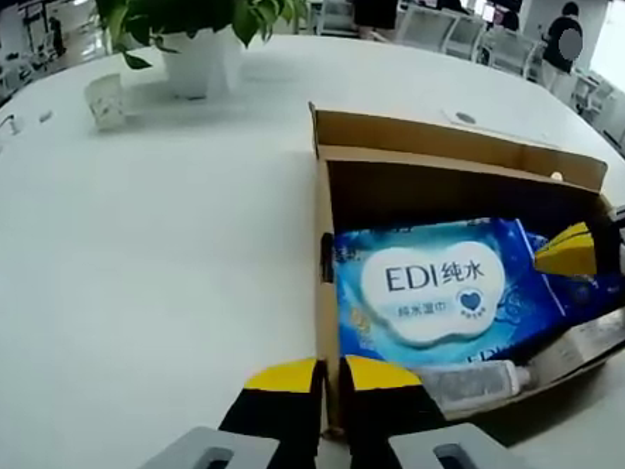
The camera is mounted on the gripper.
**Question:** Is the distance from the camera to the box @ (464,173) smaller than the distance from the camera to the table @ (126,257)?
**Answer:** Yes.

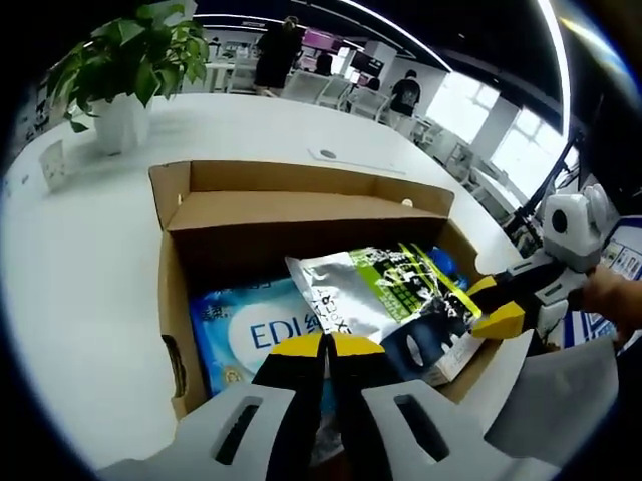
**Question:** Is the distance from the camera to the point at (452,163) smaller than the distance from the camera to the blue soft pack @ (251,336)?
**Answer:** No.

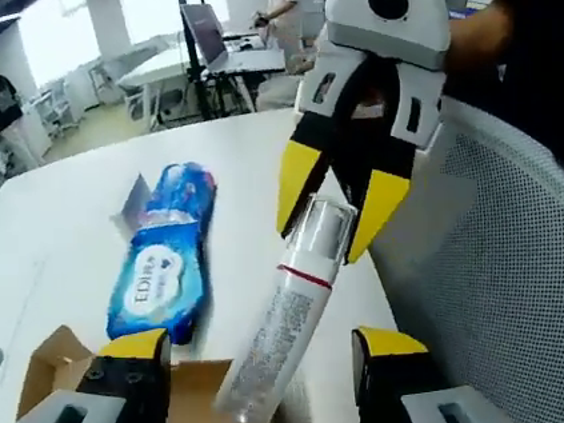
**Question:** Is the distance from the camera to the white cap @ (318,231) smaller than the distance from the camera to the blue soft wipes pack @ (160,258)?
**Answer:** Yes.

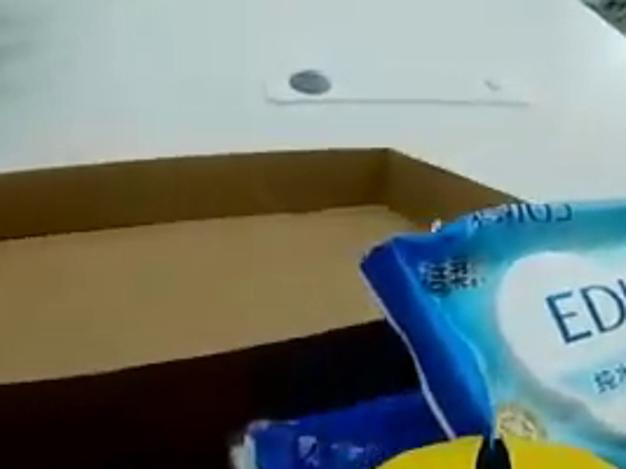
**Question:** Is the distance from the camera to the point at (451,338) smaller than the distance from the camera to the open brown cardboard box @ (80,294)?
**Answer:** Yes.

